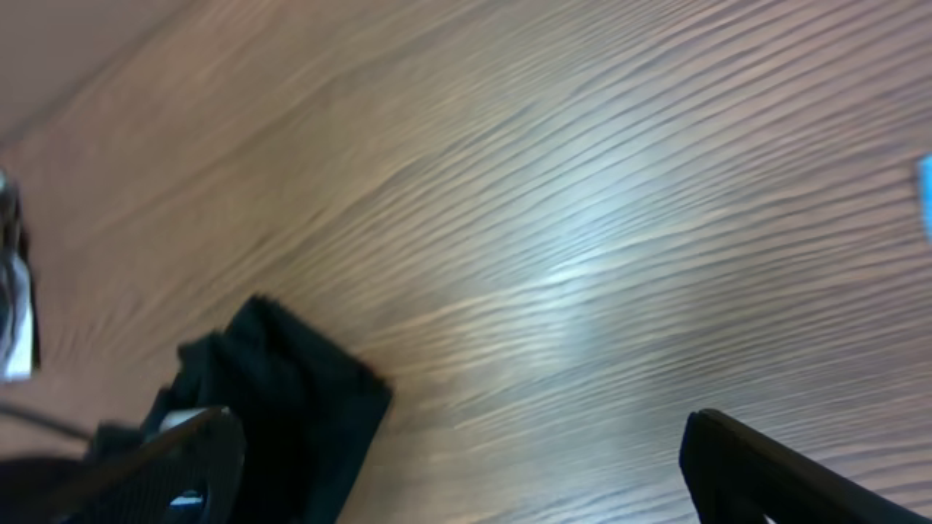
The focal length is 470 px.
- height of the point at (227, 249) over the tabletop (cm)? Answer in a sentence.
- Its height is 0.0 cm.
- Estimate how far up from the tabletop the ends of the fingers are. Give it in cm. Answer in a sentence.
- I'd estimate 25.9 cm.
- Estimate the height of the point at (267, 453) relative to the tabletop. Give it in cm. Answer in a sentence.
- Its height is 4.1 cm.
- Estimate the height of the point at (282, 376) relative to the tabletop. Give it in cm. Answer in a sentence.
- It's 3.1 cm up.
